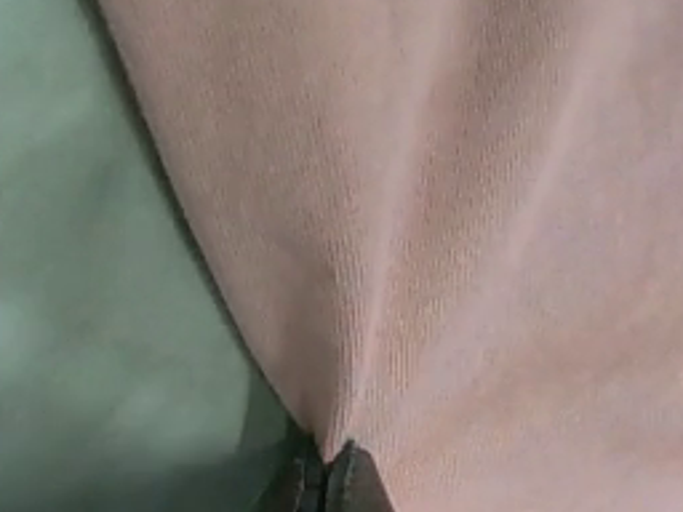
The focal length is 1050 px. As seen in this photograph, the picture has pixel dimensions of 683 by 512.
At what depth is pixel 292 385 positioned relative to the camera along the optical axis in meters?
0.14

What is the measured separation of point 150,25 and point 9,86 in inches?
0.67

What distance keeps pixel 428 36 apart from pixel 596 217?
0.04m

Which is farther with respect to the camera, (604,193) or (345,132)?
(604,193)

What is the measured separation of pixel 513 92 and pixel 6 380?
0.08m

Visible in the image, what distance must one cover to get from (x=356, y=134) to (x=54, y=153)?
3.7 centimetres

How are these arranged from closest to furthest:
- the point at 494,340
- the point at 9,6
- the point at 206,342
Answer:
the point at 9,6
the point at 206,342
the point at 494,340

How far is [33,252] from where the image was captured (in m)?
0.12

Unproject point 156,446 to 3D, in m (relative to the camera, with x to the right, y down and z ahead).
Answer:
(-0.024, 0.025, 0.135)

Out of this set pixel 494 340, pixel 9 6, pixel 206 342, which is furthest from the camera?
pixel 494 340

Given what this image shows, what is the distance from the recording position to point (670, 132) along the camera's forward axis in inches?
6.68

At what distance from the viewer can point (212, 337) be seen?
0.444 feet

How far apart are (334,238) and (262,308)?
0.01 m

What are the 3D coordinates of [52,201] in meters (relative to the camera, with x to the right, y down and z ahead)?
(-0.033, -0.006, 0.121)

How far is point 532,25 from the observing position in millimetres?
147

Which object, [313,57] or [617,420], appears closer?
[313,57]

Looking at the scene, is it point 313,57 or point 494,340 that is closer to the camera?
point 313,57

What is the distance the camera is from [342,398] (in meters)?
0.14

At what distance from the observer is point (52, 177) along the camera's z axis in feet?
0.39

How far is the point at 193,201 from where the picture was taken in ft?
0.42

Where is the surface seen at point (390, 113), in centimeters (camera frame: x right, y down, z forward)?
(0.6, -1.8, 13.7)

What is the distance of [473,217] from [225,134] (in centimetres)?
3.9

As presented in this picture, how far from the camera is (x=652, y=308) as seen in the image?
0.564ft
